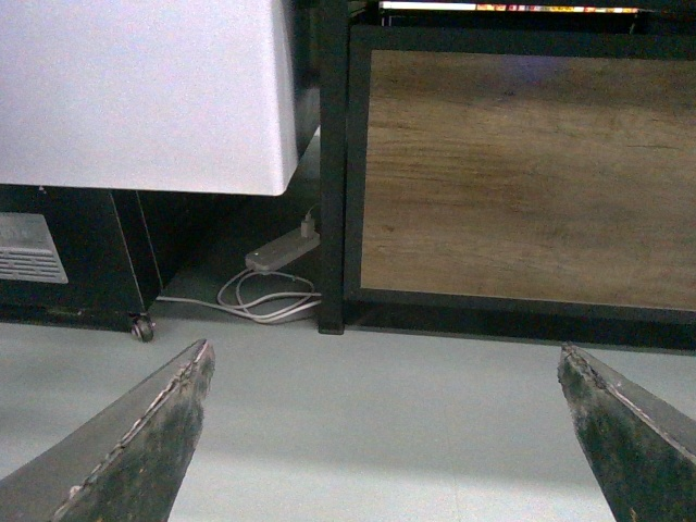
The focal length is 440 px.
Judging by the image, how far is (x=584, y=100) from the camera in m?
0.607

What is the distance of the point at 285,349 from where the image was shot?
867 millimetres

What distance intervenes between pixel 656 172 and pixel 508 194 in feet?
0.710

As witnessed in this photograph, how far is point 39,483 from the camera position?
0.060 metres

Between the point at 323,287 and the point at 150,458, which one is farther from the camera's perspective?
the point at 323,287

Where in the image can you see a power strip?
(280, 252)

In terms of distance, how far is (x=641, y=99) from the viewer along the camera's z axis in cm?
60.1

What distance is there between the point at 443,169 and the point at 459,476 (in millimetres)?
474

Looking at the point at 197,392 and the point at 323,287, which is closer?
the point at 197,392

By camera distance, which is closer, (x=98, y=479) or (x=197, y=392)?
(x=98, y=479)

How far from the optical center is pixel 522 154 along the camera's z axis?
25.77 inches

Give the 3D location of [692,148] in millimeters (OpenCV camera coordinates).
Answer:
(505, -171, 630)

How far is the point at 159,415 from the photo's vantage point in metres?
0.076

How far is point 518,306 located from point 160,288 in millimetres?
738

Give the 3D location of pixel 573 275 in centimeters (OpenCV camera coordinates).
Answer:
(39.7, 1.9, 75.7)

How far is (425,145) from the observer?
663 mm

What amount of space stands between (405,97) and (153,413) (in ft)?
2.063

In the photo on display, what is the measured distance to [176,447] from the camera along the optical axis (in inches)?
3.23
